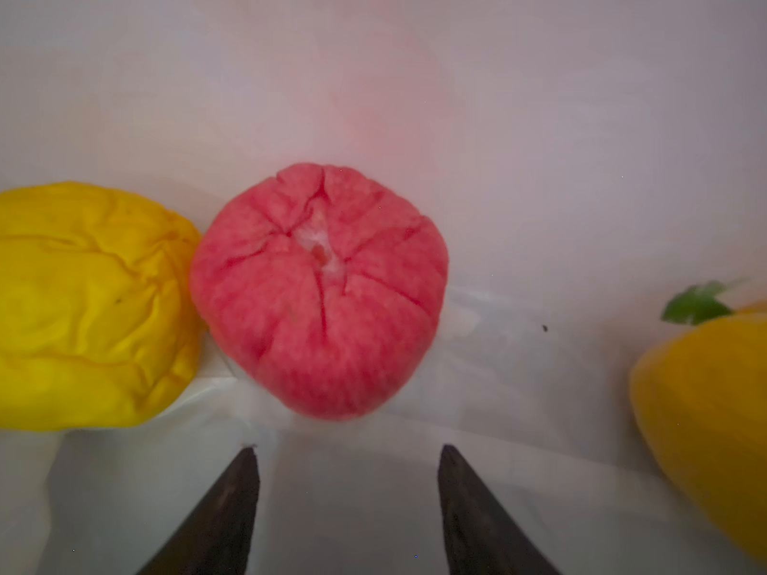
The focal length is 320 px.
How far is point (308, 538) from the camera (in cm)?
10.5
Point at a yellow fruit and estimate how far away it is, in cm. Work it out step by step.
Pixel: (51, 324)
Edges: (43, 186), (54, 429)
Size in pixels = √((54 - 43)² + (429 - 186)²) = 243 px
Physical size ≈ 6.2 cm
Depth = focal length × physical size / size in pixels = 320 × 6.2 / 243 = 8.2 cm
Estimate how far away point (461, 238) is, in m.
0.144
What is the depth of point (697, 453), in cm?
8.4
